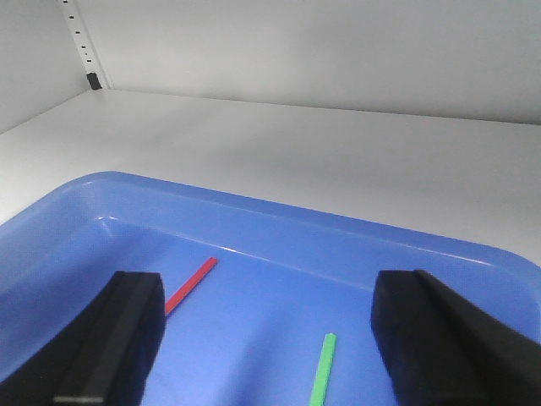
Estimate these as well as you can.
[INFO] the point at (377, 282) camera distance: 10.8 centimeters
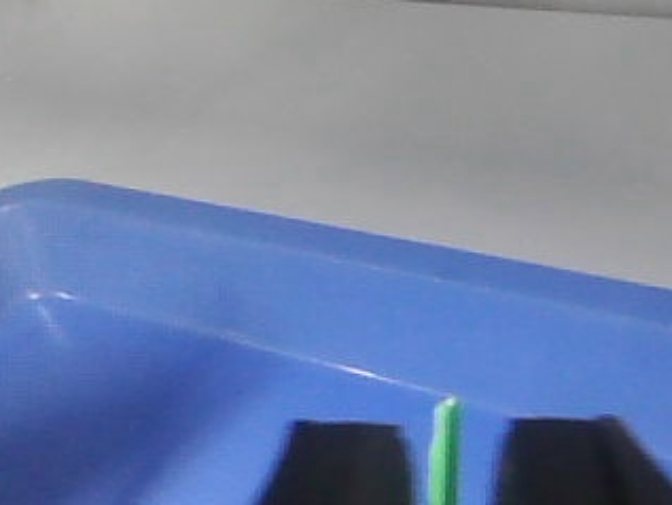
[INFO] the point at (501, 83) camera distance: 38.1 centimeters
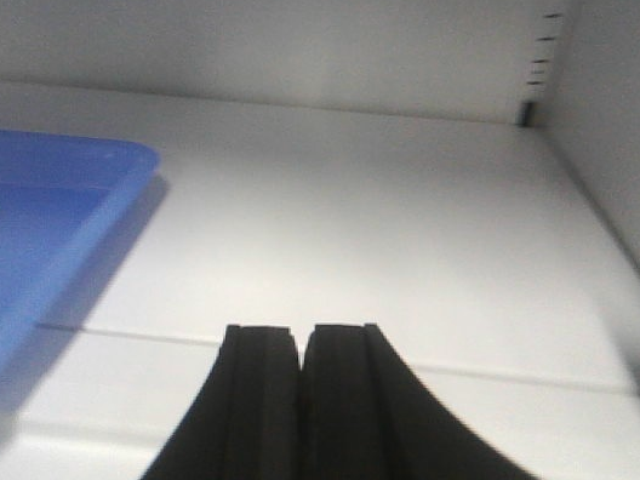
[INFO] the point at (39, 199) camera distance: 34.8 centimeters
